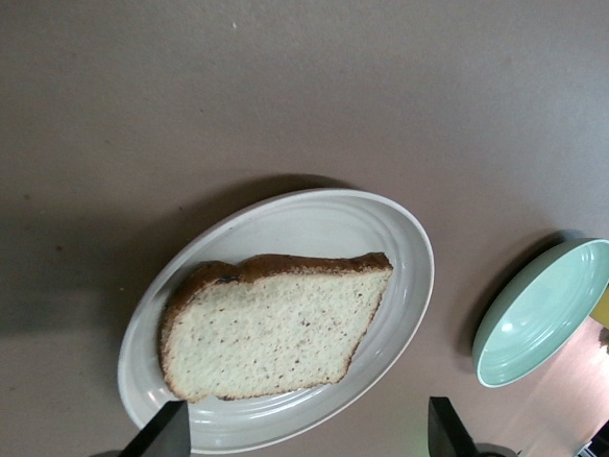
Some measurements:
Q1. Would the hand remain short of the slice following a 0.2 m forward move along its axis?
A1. no

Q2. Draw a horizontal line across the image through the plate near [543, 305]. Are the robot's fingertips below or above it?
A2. below

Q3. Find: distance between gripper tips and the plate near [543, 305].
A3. 0.391 m

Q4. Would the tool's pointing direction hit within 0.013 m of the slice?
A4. no

